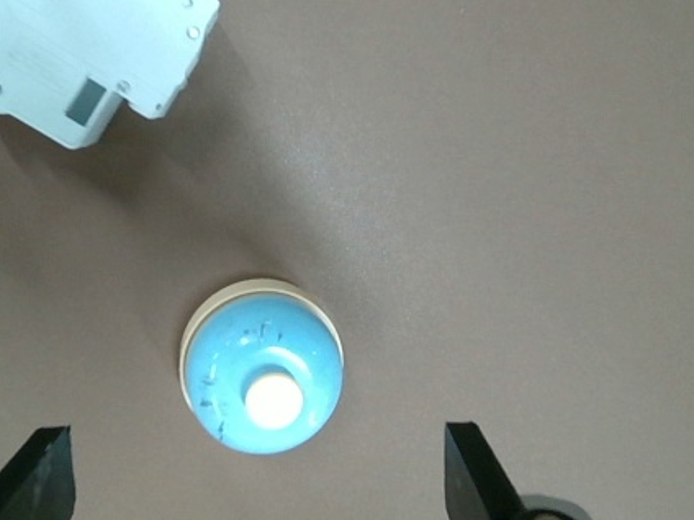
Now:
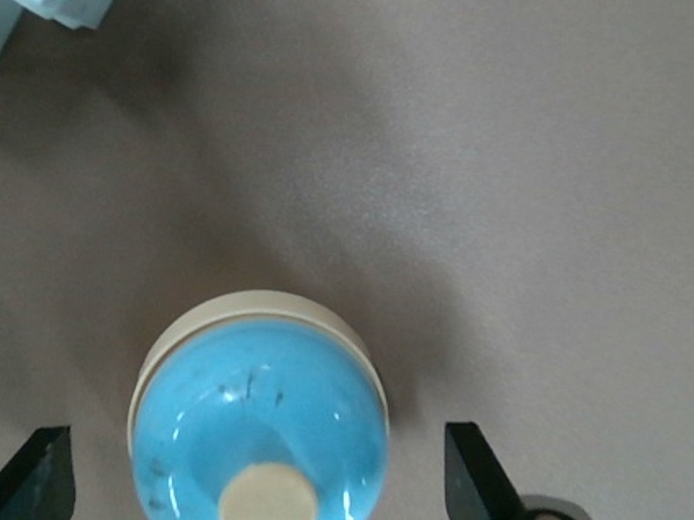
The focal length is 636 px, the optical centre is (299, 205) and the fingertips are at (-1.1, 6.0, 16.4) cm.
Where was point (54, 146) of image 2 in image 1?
[135, 187]
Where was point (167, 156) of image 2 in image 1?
[205, 193]
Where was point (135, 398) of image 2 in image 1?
[186, 342]
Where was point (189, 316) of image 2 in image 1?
[218, 294]
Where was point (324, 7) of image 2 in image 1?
[303, 103]
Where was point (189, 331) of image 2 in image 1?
[221, 301]
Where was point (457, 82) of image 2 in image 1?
[384, 149]
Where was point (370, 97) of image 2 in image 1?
[331, 158]
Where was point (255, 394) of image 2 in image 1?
[266, 334]
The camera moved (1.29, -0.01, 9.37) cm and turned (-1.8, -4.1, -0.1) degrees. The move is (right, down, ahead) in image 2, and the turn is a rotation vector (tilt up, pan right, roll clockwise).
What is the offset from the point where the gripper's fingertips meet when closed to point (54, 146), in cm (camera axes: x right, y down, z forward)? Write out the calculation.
Match in image 1: (135, 187)
Lens distortion: small
Without the rotation = (135, 187) rotated by (1.8, 4.1, 0.1) degrees = (183, 167)
Parallax in x = 183 - 54 = 129 px
Pixels from centre = 183 - 299 = -116 px
Depth = (focal length * move right - pixels from centre * move ahead) / parallax = (636 * 1.29 - (-116) * 9.37) / 129 = (820.44 - (-1086.92)) / 129 = 1907.36 / 129 = 14.8 cm
Right of the camera = (x - centre x) * depth / focal length = (54 - 299) * 14.8 / 636 = -5.7 cm
Down from the camera = (y - centre y) * depth / focal length = (146 - 205) * 14.8 / 636 = -1.4 cm
Offset = (right, down, depth) - fingertips = (-5.7, -1.4, 14.8) - (-1.1, 6.0, 16.4) = (-4.6, -7.4, -1.6) cm
Is that point where the fingertips would close? no
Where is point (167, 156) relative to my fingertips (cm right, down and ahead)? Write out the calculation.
Match in image 1: (205, 193)
Lens distortion: small
Without the rotation = (205, 193) rotated by (1.8, 4.1, 0.1) degrees = (251, 173)
Parallax in x = 251 - 167 = 84 px
Pixels from centre = 251 - 299 = -48 px
Depth = (focal length * move right - pixels from centre * move ahead) / parallax = (636 * 1.29 - (-48) * 9.37) / 84 = (820.44 - (-449.76)) / 84 = 1270.2 / 84 = 15.1 cm
Right of the camera = (x - centre x) * depth / focal length = (167 - 299) * 15.1 / 636 = -3.1 cm
Down from the camera = (y - centre y) * depth / focal length = (156 - 205) * 15.1 / 636 = -1.2 cm
Offset = (right, down, depth) - fingertips = (-3.1, -1.2, 15.1) - (-1.1, 6.0, 16.4) = (-2.0, -7.2, -1.3) cm
Is that point where the fingertips would close? no
